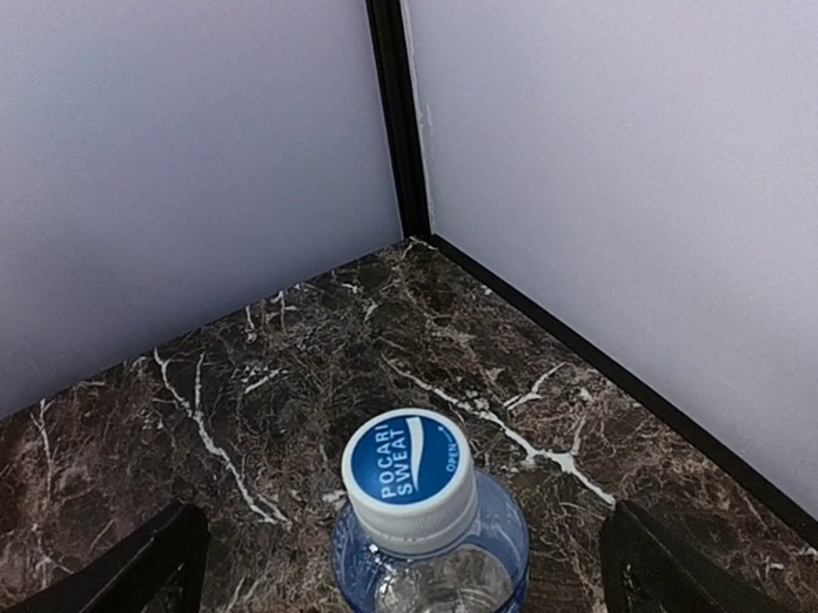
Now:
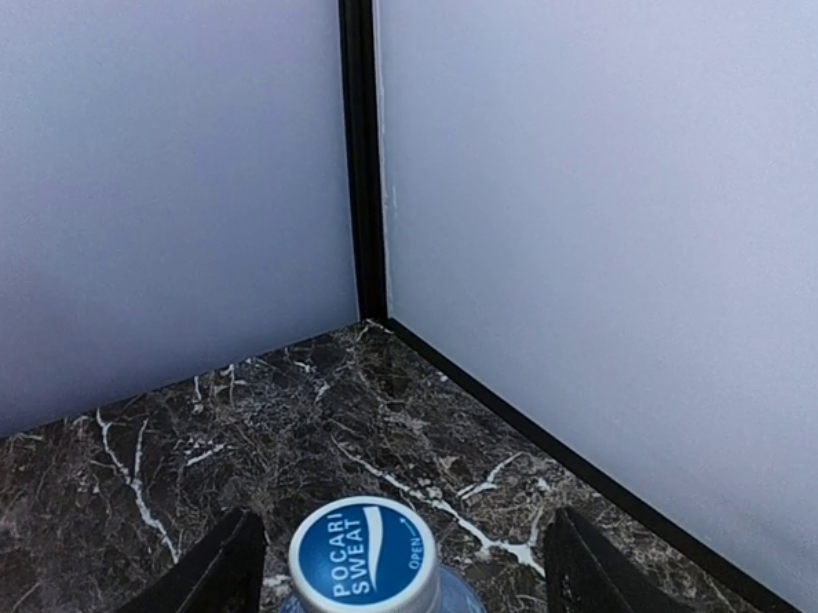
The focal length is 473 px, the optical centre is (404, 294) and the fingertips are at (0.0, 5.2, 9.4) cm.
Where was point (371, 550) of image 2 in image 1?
[413, 456]
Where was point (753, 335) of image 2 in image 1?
[789, 251]
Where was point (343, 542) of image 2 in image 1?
[389, 450]
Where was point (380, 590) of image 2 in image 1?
[422, 490]
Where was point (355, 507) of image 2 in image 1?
[400, 418]
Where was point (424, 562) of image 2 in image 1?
[460, 465]
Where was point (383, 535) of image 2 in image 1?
[424, 442]
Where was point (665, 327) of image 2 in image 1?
[703, 239]
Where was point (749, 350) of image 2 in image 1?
[785, 266]
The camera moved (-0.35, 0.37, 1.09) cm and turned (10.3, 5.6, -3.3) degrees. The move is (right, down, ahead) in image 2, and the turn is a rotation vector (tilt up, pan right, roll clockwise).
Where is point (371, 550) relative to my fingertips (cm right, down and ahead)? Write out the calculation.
Match in image 1: (413, 456)
Lens distortion: too large to triangulate
Depth by eye ≈ 8.2 cm
Right of the camera ≈ -0.6 cm
Down from the camera ≈ 5.0 cm
Offset = (right, down, depth) - fingertips = (-0.6, 5.0, 8.2) - (0.0, 5.2, 9.4) = (-0.6, -0.2, -1.2) cm
Between the fingers? yes
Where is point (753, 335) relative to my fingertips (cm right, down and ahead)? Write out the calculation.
Match in image 1: (789, 251)
Lens distortion: too large to triangulate
Depth by eye ≈ 23.0 cm
Right of the camera ≈ 21.0 cm
Down from the camera ≈ 2.4 cm
Offset = (right, down, depth) - fingertips = (21.0, 2.4, 23.0) - (0.0, 5.2, 9.4) = (21.0, -2.8, 13.6) cm
Between the fingers? no
